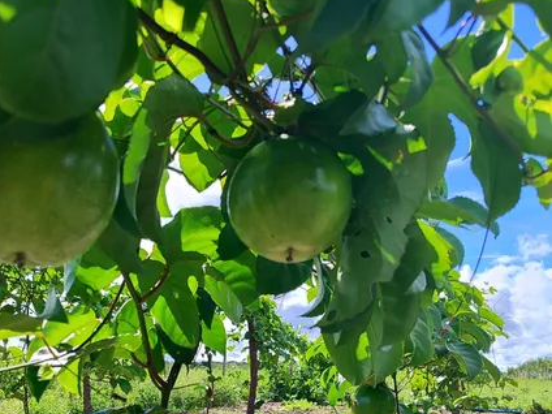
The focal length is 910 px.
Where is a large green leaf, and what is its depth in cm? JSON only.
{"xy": [375, 233], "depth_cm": 51.5}
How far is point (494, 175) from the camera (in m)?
0.493
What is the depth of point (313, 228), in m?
0.492
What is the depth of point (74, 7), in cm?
37.6
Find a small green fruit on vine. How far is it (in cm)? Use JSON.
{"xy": [33, 194], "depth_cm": 44.0}
